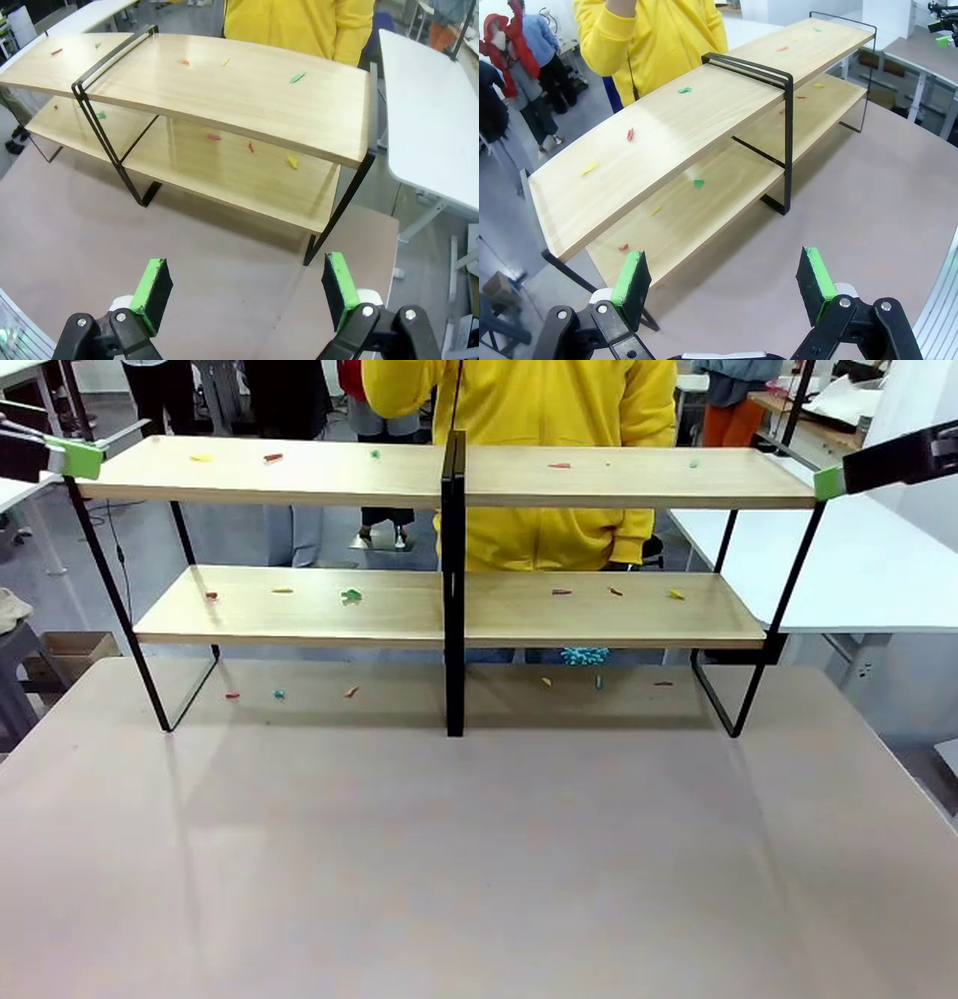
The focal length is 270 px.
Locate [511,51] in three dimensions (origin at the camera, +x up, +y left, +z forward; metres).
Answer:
(1.046, 1.641, 1.498)

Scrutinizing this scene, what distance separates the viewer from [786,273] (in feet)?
1.82

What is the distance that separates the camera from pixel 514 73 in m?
1.64

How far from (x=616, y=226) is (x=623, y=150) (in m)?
0.21

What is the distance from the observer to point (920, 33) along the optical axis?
5.262ft

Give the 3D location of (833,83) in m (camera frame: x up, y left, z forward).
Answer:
(0.296, -0.340, 0.717)

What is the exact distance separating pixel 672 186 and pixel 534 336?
144.0 cm

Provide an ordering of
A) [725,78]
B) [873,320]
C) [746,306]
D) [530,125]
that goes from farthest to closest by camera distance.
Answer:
[530,125]
[746,306]
[725,78]
[873,320]

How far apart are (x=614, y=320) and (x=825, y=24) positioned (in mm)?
762

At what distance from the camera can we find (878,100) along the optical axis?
2.05m

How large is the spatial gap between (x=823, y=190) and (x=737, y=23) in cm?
159.0

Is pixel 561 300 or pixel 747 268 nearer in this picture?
pixel 747 268

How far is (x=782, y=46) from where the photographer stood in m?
0.51

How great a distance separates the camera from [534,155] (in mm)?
2309

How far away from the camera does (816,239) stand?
1.950 feet

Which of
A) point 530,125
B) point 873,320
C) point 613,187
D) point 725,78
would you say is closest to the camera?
point 873,320

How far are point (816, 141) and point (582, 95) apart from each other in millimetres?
3288

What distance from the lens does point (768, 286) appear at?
1.783ft

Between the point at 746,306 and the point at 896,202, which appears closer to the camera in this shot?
the point at 746,306

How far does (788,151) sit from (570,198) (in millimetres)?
377

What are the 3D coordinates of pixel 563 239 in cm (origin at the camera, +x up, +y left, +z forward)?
(-6.5, 18.3, 27.9)

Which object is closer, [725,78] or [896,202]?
[725,78]

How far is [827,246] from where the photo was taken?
57.7 cm
